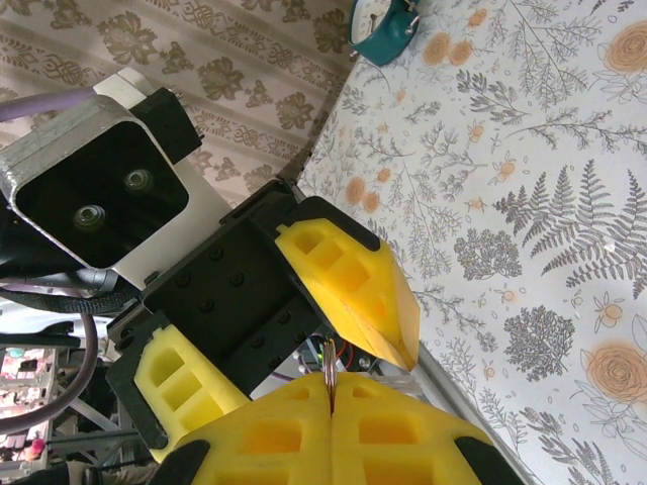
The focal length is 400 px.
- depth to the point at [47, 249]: 18.2 cm
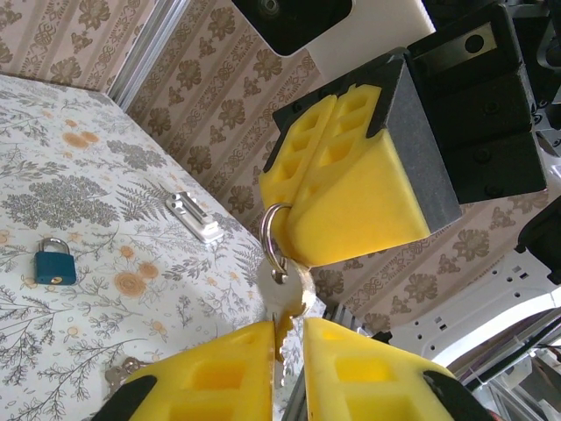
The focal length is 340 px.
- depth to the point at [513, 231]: 65.3 cm
